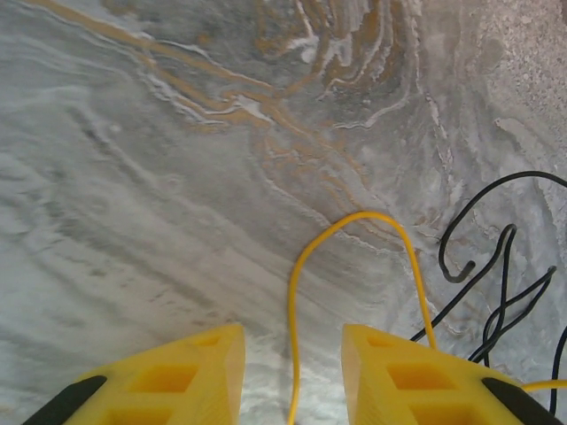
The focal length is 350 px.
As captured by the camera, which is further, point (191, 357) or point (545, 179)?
point (545, 179)

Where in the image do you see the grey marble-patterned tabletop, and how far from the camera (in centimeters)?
[134,177], 7.8 centimeters

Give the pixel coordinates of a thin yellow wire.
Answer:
[290, 310]

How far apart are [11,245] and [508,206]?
0.548 feet

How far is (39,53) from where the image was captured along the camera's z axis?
6.6 cm

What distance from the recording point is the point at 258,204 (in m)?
0.09

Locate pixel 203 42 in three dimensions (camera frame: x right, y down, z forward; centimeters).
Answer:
(-2.0, -3.9, 8.0)

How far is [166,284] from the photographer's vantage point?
85mm

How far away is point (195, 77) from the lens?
0.263 feet

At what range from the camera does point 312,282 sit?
0.10m

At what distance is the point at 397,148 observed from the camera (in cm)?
11.2

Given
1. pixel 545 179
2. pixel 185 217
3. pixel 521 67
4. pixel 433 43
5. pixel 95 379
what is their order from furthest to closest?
pixel 545 179 > pixel 521 67 > pixel 433 43 > pixel 185 217 > pixel 95 379

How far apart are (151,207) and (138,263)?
0.01 m

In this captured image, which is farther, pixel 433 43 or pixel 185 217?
pixel 433 43

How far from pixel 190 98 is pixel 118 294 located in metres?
0.05

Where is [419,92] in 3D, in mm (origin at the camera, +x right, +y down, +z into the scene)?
(43, -39, 112)

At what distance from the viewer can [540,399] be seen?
189mm

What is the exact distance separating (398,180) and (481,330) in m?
0.09

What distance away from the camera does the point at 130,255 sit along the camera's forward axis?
0.263ft
